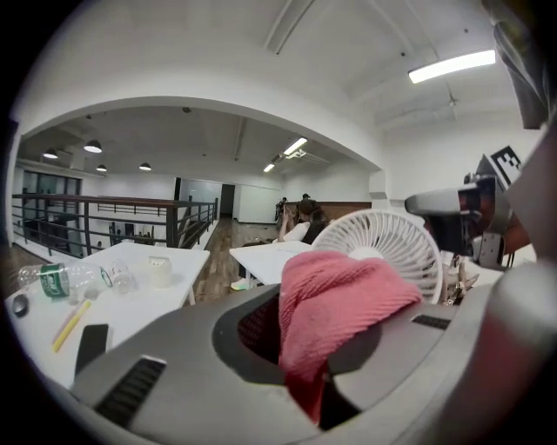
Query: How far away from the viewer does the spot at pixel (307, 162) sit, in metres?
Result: Approx. 5.061 m.
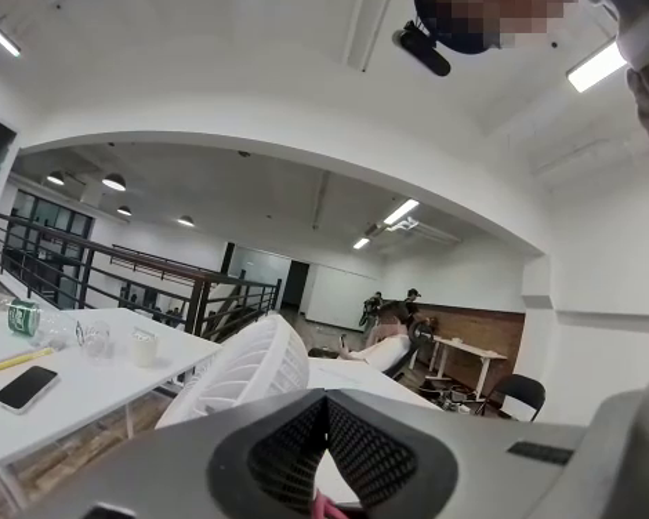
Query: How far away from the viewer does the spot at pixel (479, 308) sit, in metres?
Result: Approx. 2.911 m.
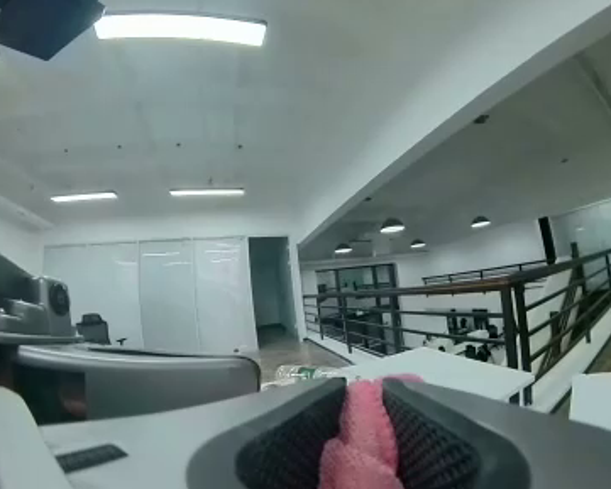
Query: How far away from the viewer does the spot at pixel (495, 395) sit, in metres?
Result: Approx. 0.459 m.
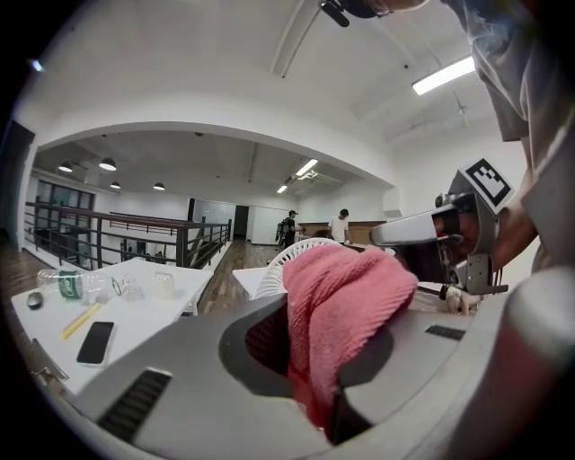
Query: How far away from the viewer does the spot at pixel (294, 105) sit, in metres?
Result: Approx. 1.518 m.
